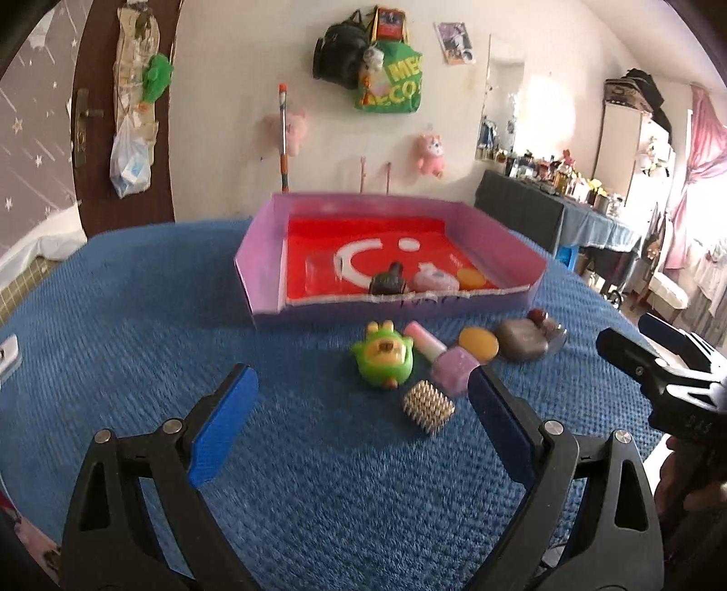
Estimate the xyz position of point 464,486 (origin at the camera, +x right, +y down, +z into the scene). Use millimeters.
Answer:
(63, 120, 132)

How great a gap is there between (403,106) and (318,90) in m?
0.423

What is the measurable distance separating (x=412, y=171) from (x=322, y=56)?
0.790 m

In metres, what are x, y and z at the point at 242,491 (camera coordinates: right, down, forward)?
(-0.067, 0.114, 0.119)

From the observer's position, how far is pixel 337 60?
36.66 inches

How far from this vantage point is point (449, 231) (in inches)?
17.90

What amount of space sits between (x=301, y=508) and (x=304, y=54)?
1.551m

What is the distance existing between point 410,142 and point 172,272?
1397mm

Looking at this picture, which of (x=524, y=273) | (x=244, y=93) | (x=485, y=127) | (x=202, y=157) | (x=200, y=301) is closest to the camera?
(x=200, y=301)

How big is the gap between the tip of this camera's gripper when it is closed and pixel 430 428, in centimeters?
7.3

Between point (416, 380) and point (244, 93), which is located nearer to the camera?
point (416, 380)

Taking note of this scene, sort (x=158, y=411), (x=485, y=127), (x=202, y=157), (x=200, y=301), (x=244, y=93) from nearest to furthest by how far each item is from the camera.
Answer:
(x=158, y=411)
(x=200, y=301)
(x=244, y=93)
(x=202, y=157)
(x=485, y=127)

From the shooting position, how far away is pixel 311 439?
15.7 centimetres

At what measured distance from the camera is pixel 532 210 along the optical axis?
1.164 m

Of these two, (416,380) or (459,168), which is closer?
(416,380)

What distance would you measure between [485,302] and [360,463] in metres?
0.194

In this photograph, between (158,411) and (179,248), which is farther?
(179,248)

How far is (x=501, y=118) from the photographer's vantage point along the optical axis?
4.434ft

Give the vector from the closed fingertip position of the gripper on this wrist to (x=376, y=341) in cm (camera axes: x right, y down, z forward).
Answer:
(1.1, 0.1, 6.5)

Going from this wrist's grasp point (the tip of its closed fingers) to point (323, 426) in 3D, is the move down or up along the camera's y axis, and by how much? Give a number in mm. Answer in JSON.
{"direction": "down", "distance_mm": 53}

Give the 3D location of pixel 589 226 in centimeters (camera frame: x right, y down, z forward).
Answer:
(118.5, -33.1, 107.2)

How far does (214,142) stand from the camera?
1.134 meters

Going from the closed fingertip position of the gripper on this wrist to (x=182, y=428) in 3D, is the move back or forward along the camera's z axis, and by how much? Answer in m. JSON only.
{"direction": "back", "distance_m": 0.066}

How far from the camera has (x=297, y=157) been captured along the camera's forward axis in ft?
4.206

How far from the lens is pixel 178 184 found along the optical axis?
120.2cm

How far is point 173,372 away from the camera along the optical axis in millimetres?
180

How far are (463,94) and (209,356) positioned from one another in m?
1.706
